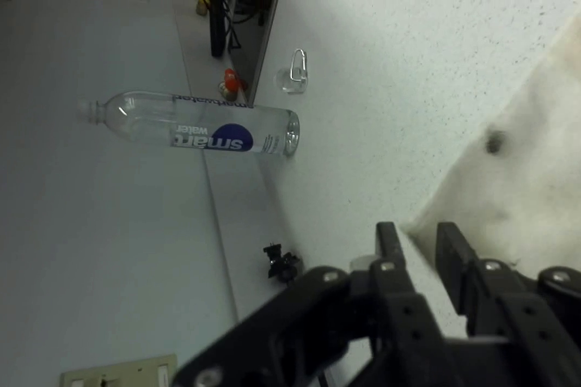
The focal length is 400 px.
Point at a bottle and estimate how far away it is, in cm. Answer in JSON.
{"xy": [172, 120], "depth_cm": 54.6}
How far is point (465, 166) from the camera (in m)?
0.322
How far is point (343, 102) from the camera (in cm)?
50.6
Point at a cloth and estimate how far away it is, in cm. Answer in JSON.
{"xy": [562, 194], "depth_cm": 25.1}
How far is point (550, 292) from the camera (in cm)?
11.6
